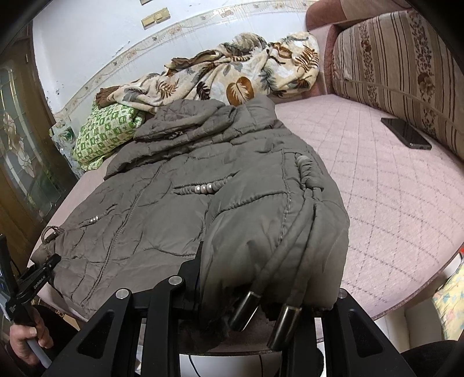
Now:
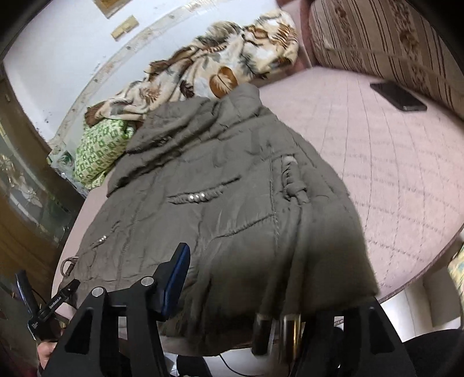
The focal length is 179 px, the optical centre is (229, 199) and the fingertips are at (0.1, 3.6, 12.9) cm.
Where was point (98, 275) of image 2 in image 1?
[84, 255]
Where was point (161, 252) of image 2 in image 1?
[160, 237]
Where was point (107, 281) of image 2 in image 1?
[92, 262]
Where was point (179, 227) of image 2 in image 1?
[183, 215]
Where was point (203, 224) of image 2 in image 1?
[208, 212]
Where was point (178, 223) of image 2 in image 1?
[182, 212]
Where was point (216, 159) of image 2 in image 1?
[228, 157]
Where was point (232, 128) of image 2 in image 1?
[246, 135]
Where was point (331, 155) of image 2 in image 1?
[340, 176]
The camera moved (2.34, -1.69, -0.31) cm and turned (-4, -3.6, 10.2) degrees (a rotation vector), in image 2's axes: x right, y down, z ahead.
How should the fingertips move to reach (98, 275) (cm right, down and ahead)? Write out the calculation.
In image 1: (84, 255)
Lens distortion: too large to triangulate
Estimated depth: about 22.0 cm
Right of the camera: about -21.9 cm
Down from the camera: about 12.6 cm
Offset = (right, down, depth) - fingertips = (-21.9, 12.6, 22.0) - (0.1, 3.6, 12.9) = (-22.0, 9.0, 9.1) cm
Between the fingers? no
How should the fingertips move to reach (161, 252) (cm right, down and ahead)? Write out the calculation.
In image 1: (160, 237)
Lens distortion: too large to triangulate
Estimated depth: about 18.3 cm
Right of the camera: about -7.6 cm
Down from the camera: about 5.8 cm
Offset = (right, down, depth) - fingertips = (-7.6, 5.8, 18.3) - (0.1, 3.6, 12.9) = (-7.7, 2.2, 5.4) cm
Between the fingers? no
